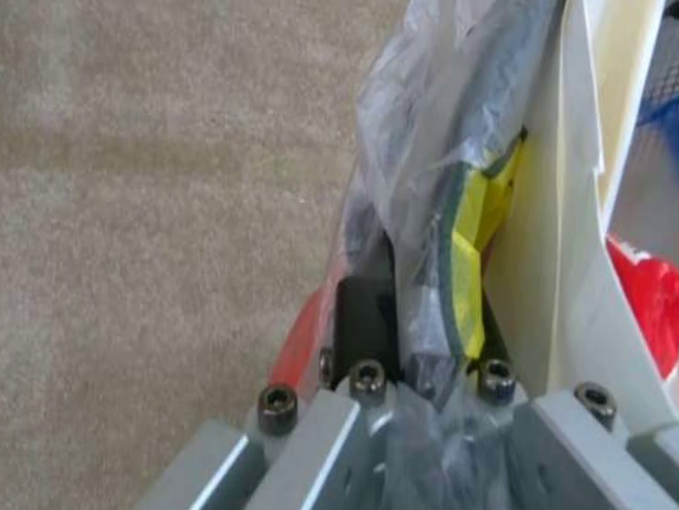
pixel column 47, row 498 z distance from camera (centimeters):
35.8
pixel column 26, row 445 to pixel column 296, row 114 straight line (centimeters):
40.2
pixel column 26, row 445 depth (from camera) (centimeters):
36.9
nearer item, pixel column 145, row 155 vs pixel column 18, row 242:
pixel column 18, row 242
